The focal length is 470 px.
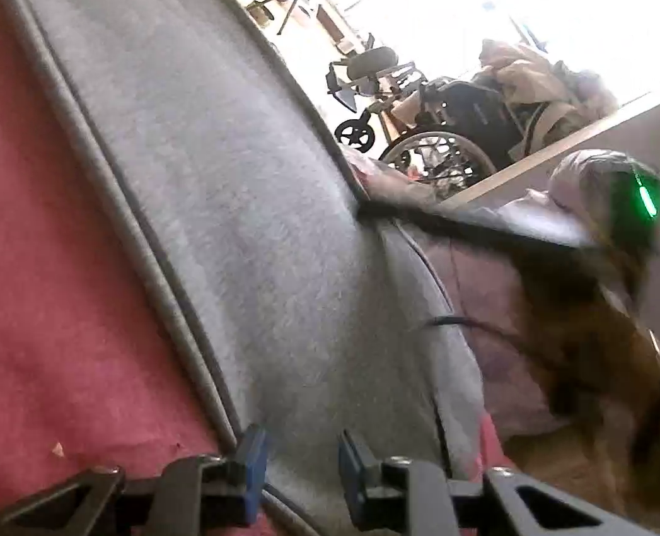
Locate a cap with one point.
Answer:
(631, 226)

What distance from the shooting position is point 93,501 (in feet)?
0.238

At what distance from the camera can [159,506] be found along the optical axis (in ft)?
0.241

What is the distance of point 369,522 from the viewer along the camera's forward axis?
97 mm

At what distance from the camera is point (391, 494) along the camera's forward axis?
0.320ft

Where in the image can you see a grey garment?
[234, 163]

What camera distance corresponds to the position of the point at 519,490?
0.270 ft

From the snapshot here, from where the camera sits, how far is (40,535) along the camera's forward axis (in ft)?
0.186

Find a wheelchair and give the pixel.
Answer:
(430, 125)

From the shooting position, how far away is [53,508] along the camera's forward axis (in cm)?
7.1
